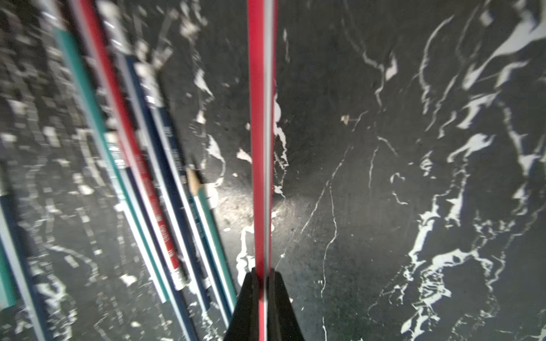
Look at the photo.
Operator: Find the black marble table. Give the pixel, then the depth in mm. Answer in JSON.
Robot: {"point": [384, 206], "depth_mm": 123}
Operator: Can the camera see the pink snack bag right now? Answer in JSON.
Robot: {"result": false}
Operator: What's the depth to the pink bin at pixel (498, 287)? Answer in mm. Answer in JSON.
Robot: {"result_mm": null}
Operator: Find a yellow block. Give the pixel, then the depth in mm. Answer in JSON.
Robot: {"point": null, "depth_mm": null}
